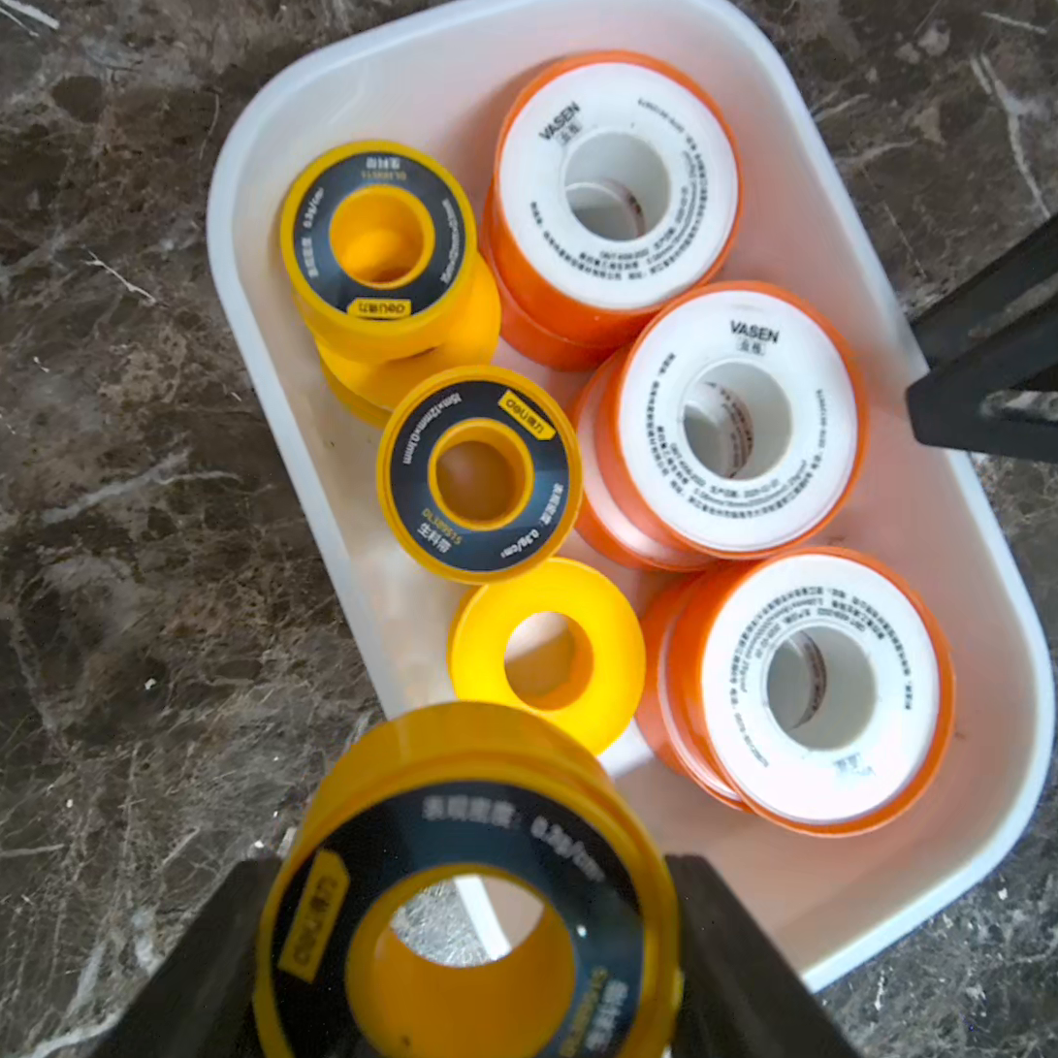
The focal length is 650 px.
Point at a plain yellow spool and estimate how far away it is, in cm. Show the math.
Position in the image: (594, 699)
Endpoints: (461, 606), (643, 681)
Apparent span = sqrt((643 - 461)**2 + (681 - 606)**2) = 197 px
Physical span ~ 5.8 cm
Depth = focal length * physical span / apparent span = 650 * 5.8 / 197 = 19.1 cm
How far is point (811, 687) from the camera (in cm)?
18.7
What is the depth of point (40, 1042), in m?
0.190
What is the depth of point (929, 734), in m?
0.179
